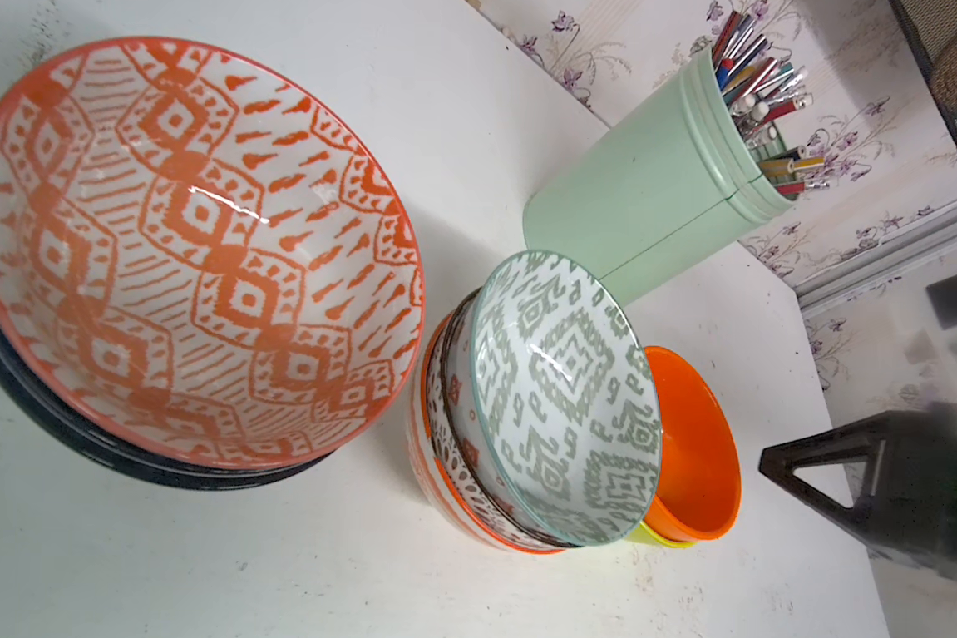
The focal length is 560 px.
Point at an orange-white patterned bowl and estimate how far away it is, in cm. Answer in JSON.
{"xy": [181, 253], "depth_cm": 19.0}
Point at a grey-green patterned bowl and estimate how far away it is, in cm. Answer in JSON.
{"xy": [566, 396], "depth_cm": 29.5}
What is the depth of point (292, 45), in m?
0.315
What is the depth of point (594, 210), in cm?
36.2
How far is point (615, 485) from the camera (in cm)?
27.6
